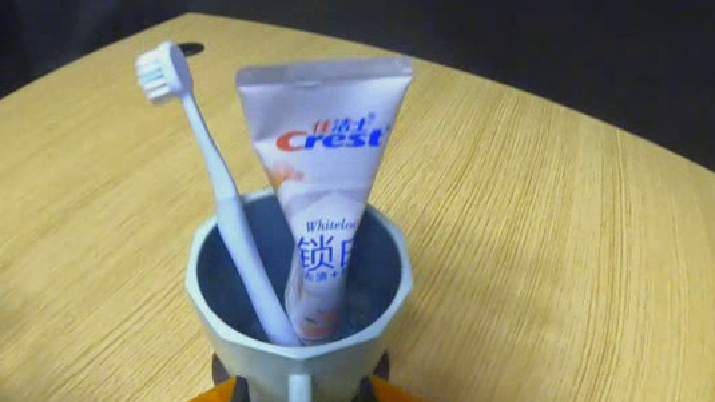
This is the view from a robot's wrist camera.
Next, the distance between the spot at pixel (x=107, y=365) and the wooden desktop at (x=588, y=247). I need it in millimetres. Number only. 306
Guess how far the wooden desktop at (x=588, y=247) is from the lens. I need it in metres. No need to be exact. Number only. 0.26
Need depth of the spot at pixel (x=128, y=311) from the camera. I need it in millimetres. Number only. 208
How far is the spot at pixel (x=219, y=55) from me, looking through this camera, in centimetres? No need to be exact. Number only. 46
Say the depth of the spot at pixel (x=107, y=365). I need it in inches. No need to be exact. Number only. 7
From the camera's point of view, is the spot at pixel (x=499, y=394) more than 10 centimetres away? yep
